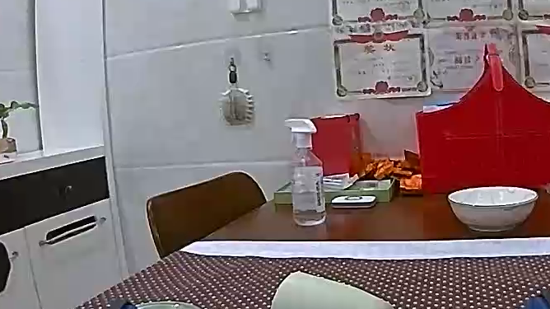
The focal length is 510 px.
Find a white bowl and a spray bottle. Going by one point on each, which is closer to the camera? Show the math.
White bowl: pixel (493, 207), depth ≈ 84.4 cm
Spray bottle: pixel (306, 173), depth ≈ 104.1 cm
Comparison: 84.4 < 104.1
Closer to the camera: white bowl
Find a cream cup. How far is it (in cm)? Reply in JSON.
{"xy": [333, 306], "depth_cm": 45.5}
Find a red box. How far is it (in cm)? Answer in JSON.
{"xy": [498, 144], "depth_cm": 120.4}
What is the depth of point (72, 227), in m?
1.50
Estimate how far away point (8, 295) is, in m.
1.20
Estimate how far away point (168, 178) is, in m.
1.67
